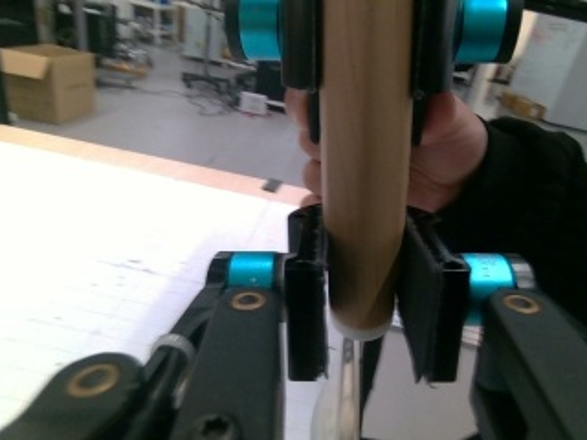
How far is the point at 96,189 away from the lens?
1.582 feet

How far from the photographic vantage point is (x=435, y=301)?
0.236ft

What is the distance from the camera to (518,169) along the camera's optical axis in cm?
21.6

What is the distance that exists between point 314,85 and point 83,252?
1.184 ft

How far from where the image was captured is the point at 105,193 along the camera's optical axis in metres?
0.479

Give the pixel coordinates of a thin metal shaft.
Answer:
[347,376]

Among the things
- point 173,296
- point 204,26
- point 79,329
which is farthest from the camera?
point 204,26

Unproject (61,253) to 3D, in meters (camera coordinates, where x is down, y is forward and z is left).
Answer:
(0.030, 0.369, 0.206)

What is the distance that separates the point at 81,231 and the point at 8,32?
135.51 inches

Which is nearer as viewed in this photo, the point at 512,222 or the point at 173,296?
the point at 512,222

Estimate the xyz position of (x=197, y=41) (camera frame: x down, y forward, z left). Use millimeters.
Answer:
(-1686, 3810, 900)

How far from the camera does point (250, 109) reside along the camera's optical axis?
3.183 metres

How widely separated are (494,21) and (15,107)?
110.48 inches

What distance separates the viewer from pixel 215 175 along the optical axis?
0.595 meters

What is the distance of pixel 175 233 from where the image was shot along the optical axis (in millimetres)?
427

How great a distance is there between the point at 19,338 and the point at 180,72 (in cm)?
407.0

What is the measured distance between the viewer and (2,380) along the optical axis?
25.4 centimetres

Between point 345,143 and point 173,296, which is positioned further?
point 173,296
